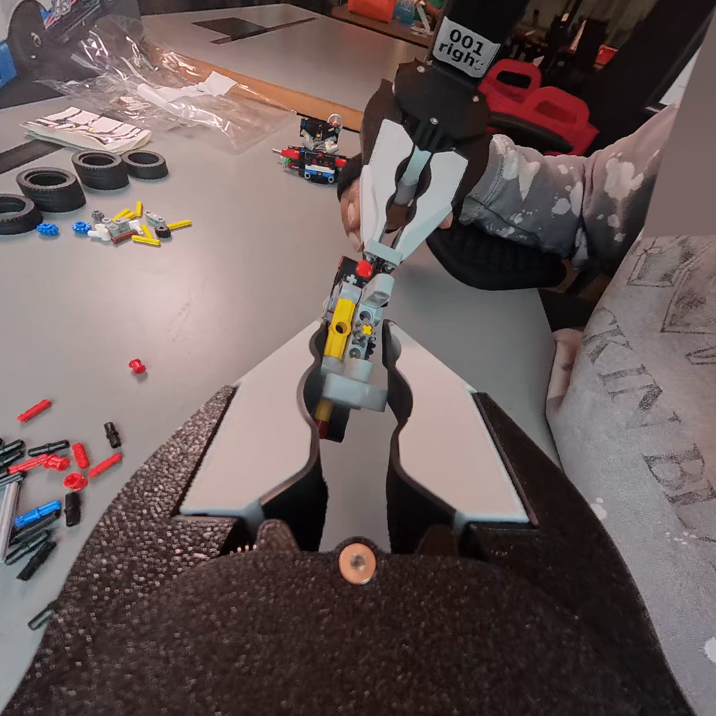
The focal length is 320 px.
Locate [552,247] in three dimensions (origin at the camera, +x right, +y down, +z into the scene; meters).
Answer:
(0.240, -0.137, 0.397)

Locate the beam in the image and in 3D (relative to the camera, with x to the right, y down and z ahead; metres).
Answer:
[380, 252], at (0.013, -0.063, 0.190)

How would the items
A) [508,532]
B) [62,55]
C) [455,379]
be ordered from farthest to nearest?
1. [62,55]
2. [455,379]
3. [508,532]

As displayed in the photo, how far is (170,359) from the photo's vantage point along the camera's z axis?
227 millimetres

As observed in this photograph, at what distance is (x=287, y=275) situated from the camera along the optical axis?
31.0 centimetres

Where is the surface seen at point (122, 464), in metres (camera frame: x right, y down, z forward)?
(-0.133, 0.060, 0.180)

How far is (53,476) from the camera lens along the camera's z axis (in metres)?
0.169

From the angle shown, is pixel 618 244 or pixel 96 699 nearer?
pixel 96 699

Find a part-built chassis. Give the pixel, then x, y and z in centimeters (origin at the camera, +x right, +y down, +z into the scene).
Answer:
(317, 158), at (-5.5, -26.8, 42.7)

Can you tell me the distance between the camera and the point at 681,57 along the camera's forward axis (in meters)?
0.528

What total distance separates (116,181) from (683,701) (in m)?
0.472

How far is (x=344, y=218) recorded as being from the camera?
24.6 cm

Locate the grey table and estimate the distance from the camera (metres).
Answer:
(181,327), 0.246 metres

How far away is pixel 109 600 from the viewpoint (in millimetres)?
50

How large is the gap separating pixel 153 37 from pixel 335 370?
0.741 m

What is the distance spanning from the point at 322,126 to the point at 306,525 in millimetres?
507

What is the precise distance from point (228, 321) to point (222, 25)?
0.975m

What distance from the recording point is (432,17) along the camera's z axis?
8.304 ft

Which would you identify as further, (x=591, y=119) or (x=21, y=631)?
(x=591, y=119)

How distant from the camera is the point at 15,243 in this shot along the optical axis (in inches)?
10.27
